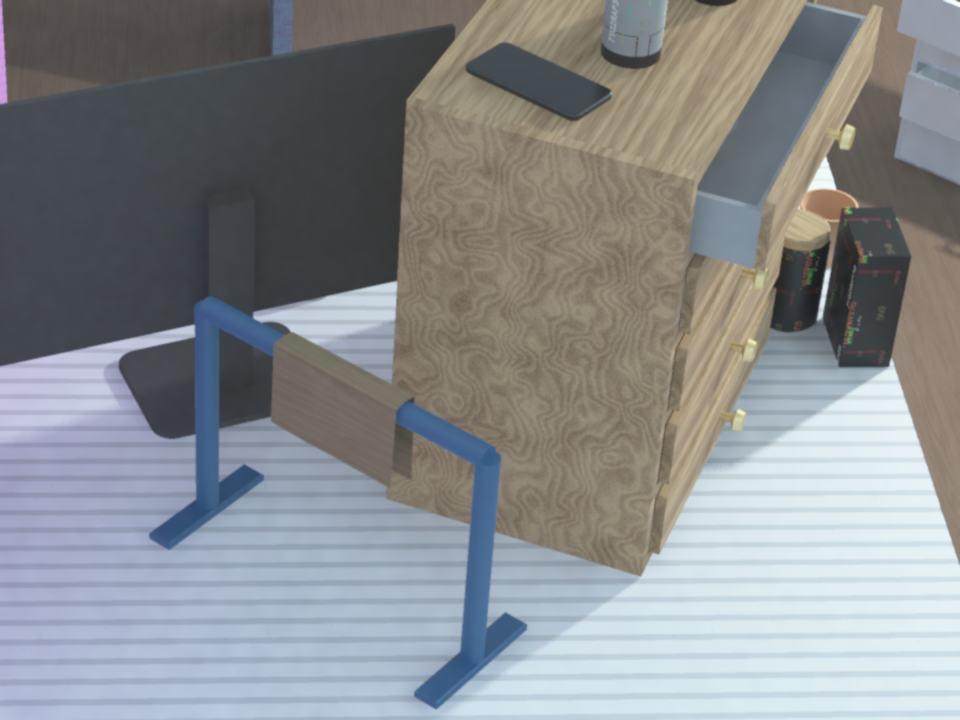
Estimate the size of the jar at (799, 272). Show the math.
Actual span ~ 15.5 cm
Edges: (789, 332), (810, 212)
Span in the image = sqrt((810 - 789)**2 + (332 - 212)**2) = 122 px
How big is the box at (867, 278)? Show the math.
Actual span ~ 20.2 cm
Edges: (852, 367), (880, 207)
Span in the image = sqrt((880 - 852)**2 + (367 - 207)**2) = 162 px
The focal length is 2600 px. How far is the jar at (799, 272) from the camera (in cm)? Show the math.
Distance from the camera = focal length * actual span / span in the image = 2600 * 15.5 / 122 = 330.3 cm
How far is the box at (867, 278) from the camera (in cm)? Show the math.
Distance from the camera = focal length * actual span / span in the image = 2600 * 20.2 / 162 = 324.2 cm
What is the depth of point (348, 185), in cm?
304.2
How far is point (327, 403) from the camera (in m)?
2.704
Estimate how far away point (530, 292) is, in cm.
274.4
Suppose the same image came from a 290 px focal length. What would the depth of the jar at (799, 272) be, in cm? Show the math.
Distance from the camera = focal length * actual span / span in the image = 290 * 15.5 / 122 = 36.8 cm
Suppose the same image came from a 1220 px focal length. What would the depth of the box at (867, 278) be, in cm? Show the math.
Distance from the camera = focal length * actual span / span in the image = 1220 * 20.2 / 162 = 152.1 cm
